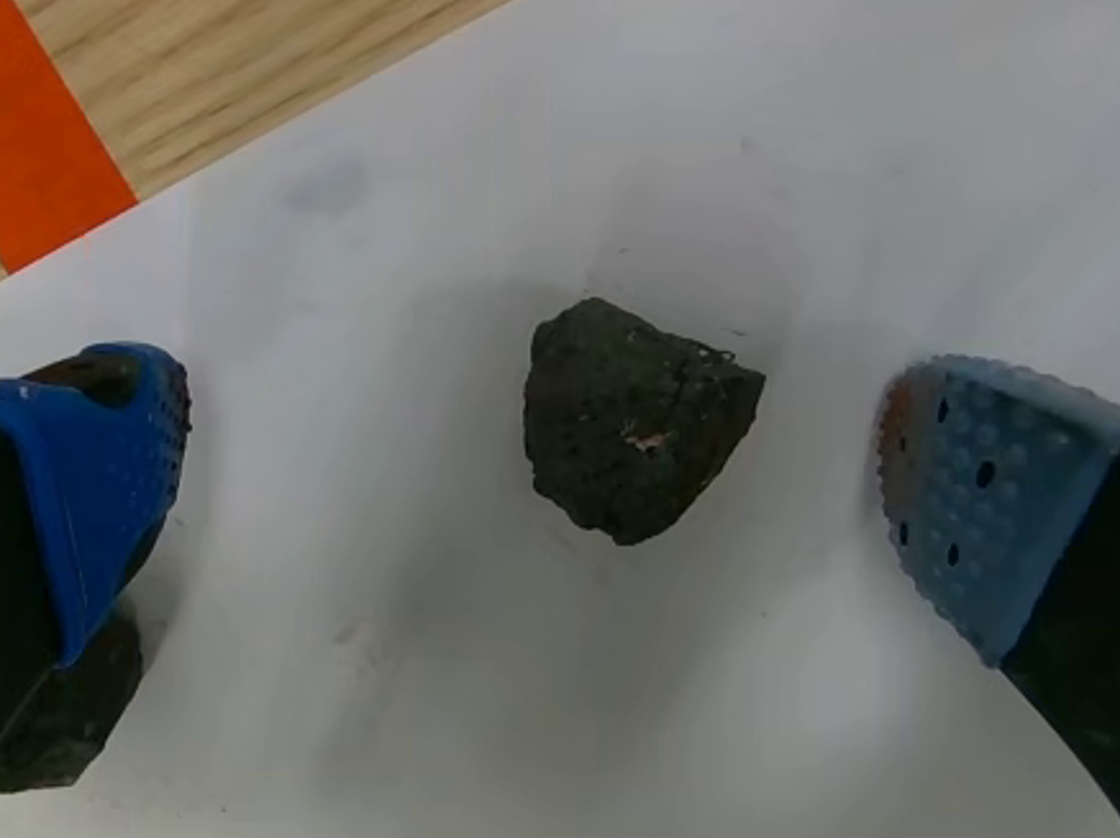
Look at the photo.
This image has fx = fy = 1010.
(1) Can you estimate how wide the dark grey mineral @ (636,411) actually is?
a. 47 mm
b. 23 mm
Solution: b
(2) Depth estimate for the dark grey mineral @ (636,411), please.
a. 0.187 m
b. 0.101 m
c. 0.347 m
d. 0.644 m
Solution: b
